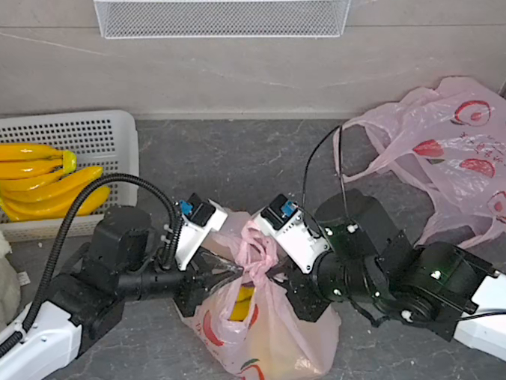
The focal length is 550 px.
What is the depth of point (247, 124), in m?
1.234
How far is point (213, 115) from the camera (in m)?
1.265
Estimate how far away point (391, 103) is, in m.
1.197
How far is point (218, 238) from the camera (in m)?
0.803
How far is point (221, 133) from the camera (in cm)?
120.7
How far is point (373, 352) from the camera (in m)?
0.893
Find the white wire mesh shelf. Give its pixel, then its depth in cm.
(152, 0), 101.2 cm
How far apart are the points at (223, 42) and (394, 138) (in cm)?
40.3
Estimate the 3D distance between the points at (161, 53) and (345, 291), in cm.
71.7
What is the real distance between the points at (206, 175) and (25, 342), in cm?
64.6
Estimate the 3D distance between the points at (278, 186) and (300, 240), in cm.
46.5
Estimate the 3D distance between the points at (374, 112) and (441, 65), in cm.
17.7
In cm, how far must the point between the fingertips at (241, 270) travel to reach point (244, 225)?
10.4
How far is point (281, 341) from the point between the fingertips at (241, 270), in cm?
11.5
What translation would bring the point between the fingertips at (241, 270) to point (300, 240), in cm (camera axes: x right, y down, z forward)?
6.4, -5.8, -11.3
